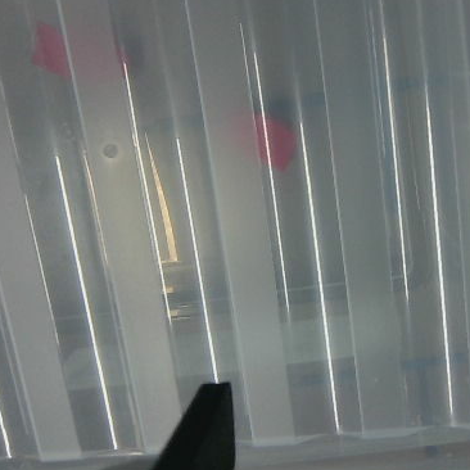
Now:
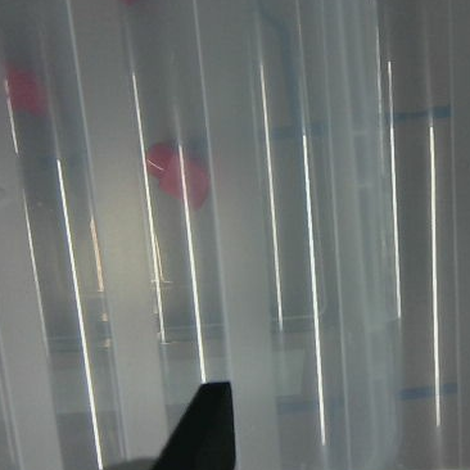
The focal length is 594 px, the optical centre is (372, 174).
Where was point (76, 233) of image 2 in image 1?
[192, 193]
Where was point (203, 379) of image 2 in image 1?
[324, 337]
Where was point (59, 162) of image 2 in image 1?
[173, 122]
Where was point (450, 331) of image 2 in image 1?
out of view
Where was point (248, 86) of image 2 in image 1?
[364, 33]
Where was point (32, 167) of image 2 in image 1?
[146, 128]
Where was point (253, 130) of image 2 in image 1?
[370, 78]
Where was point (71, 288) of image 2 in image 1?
[188, 250]
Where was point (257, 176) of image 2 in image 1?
[375, 126]
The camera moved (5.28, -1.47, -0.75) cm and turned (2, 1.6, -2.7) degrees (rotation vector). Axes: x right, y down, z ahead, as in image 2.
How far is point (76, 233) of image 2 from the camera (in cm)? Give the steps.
Match in image 1: (192, 193)
Lens distortion: small
Corrected for the turn = (192, 193) rotated by (-2, -1.6, 2.7) degrees = (172, 205)
Shift in x = 172 − 76 = 96 px
Pixels from centre = 172 − 372 = -200 px
Depth = (focal length × move right − pixels from centre × move ahead) / shift = (594 × 5.28 − (-200) × (-0.75)) / 96 = (3136.32 − 150) / 96 = 2986.32 / 96 = 31.1 cm
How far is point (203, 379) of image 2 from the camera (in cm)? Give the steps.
Match in image 1: (324, 337)
Lens distortion: small
Corrected for the turn = (324, 337) rotated by (-2, -1.6, 2.7) degrees = (298, 357)
Shift in x = 298 − 203 = 95 px
Pixels from centre = 298 − 372 = -74 px
Depth = (focal length × move right − pixels from centre × move ahead) / shift = (594 × 5.28 − (-74) × (-0.75)) / 95 = (3136.32 − 55.5) / 95 = 3080.82 / 95 = 32.4 cm
